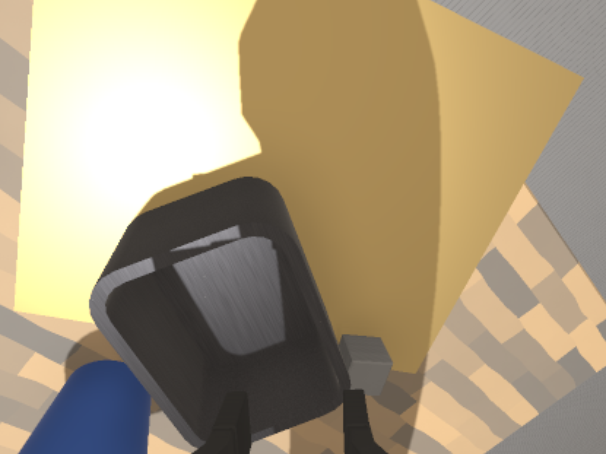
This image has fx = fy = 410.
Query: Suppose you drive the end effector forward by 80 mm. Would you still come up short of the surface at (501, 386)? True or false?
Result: True.
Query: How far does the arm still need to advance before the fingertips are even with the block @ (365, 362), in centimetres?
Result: Around 11.9 cm to go.
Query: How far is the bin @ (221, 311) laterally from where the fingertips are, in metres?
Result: 0.058 m left or so.
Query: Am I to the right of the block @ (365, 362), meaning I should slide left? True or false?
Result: False.
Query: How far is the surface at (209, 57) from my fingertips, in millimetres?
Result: Estimated at 173 mm.
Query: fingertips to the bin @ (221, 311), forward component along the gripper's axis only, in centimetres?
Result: Something like 11.9 cm.
